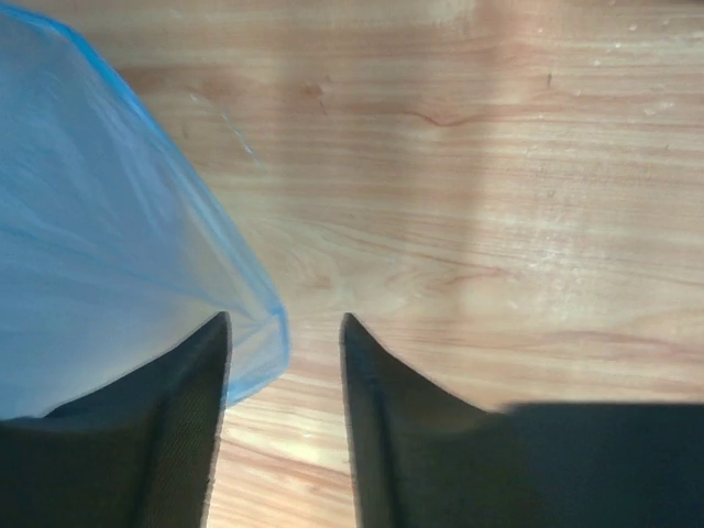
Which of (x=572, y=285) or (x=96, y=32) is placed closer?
(x=572, y=285)

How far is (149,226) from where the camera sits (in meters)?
0.24

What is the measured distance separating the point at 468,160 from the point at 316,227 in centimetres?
7.5

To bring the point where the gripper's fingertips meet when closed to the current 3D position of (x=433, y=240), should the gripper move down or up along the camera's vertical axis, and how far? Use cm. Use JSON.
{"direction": "up", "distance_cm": 2.9}

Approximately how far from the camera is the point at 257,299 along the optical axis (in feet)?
0.80

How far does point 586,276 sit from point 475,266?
0.141 feet

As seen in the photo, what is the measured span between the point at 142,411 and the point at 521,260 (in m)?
0.17

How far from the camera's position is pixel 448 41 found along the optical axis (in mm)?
198

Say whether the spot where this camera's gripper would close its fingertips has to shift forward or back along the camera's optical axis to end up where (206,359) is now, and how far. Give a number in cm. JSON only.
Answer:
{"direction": "back", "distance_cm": 4.4}

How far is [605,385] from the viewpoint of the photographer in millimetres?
209

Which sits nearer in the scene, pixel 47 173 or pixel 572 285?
pixel 572 285

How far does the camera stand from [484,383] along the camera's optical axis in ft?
0.73

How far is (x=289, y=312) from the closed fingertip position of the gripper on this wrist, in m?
0.10

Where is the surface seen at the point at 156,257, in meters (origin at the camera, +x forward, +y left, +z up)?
(0.241, 0.103, 0.003)

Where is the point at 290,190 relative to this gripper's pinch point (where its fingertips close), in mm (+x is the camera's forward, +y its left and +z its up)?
(81, 9, 54)

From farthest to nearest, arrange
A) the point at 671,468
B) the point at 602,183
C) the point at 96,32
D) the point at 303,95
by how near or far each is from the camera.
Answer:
the point at 96,32, the point at 303,95, the point at 602,183, the point at 671,468

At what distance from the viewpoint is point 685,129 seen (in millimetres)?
184

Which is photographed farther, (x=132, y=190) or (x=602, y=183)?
(x=132, y=190)

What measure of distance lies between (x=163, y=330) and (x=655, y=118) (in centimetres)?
23.9

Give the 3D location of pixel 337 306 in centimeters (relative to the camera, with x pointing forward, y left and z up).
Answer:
(23.4, 0.8, -2.1)

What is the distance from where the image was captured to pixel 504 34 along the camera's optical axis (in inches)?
7.57

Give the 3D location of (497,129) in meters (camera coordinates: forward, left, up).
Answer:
(0.200, -0.059, 0.055)

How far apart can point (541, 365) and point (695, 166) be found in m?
0.10

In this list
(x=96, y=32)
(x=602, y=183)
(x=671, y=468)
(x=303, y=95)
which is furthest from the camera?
(x=96, y=32)

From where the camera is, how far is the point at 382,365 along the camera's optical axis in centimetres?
10.1

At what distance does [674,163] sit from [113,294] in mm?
259

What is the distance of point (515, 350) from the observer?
21.6 centimetres
